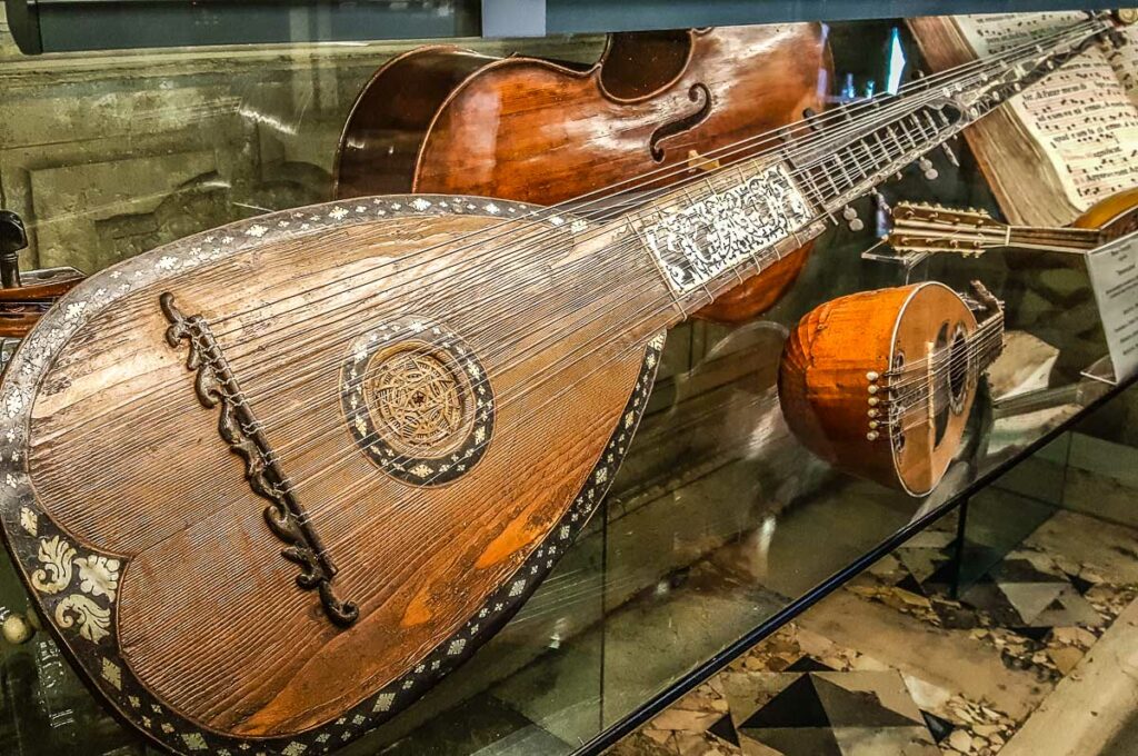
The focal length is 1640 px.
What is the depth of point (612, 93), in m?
1.333
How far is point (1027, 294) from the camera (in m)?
1.912
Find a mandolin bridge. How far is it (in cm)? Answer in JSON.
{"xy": [256, 458], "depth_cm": 109.8}
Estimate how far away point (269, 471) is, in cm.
110.3
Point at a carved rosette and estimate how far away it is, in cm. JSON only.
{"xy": [417, 400], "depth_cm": 117.5}
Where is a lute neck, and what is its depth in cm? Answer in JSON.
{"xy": [817, 175], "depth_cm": 153.8}
